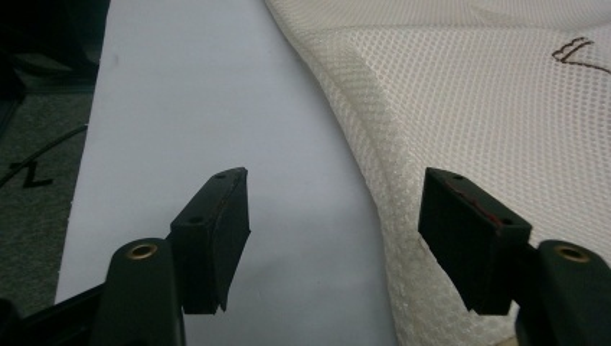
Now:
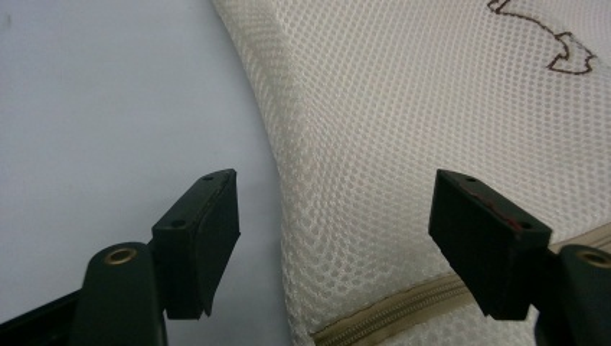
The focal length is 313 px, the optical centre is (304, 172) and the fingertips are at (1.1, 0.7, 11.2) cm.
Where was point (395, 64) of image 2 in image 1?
[472, 105]
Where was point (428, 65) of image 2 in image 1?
[503, 108]
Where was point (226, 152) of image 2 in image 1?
[316, 183]
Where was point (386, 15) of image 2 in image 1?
[460, 61]
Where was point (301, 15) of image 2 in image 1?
[384, 59]
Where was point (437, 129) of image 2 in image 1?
[519, 168]
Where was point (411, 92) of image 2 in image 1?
[489, 133]
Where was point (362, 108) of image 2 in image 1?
[445, 146]
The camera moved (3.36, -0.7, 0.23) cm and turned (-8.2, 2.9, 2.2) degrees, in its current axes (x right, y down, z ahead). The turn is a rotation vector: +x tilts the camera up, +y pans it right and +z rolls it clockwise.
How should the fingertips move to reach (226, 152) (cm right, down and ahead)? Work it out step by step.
In image 1: (316, 183)
Lens distortion: small
Corrected for the turn = (316, 183) rotated by (8.2, -2.9, -2.2) degrees = (300, 138)
Parallax in x = 300 - 226 = 74 px
Pixels from centre = 300 - 304 = -4 px
Depth = (focal length * move right - pixels from centre * move ahead) / parallax = (313 * 3.36 - (-4) * 0.23) / 74 = (1051.68 - (-0.92)) / 74 = 1052.6 / 74 = 14.2 cm
Right of the camera = (x - centre x) * depth / focal length = (226 - 304) * 14.2 / 313 = -3.5 cm
Down from the camera = (y - centre y) * depth / focal length = (152 - 172) * 14.2 / 313 = -0.9 cm
From the fingertips = (right, down, depth) - fingertips = (-3.5, -0.9, 14.2) - (1.1, 0.7, 11.2) = (-4.6, -1.6, 3.0) cm
Between the fingers? no
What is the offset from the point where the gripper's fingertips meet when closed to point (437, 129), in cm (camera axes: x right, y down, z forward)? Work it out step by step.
In image 1: (519, 168)
Lens distortion: small
Corrected for the turn = (519, 168) rotated by (8.2, -2.9, -2.2) degrees = (498, 116)
Parallax in x = 498 - 437 = 61 px
Pixels from centre = 498 - 304 = 194 px
Depth = (focal length * move right - pixels from centre * move ahead) / parallax = (313 * 3.36 - 194 * 0.23) / 61 = (1051.68 - 44.62) / 61 = 1007.06 / 61 = 16.5 cm
Right of the camera = (x - centre x) * depth / focal length = (437 - 304) * 16.5 / 313 = 7.0 cm
Down from the camera = (y - centre y) * depth / focal length = (129 - 172) * 16.5 / 313 = -2.3 cm
From the fingertips = (right, down, depth) - fingertips = (7.0, -2.3, 16.5) - (1.1, 0.7, 11.2) = (5.9, -3.0, 5.3) cm
Between the fingers? no
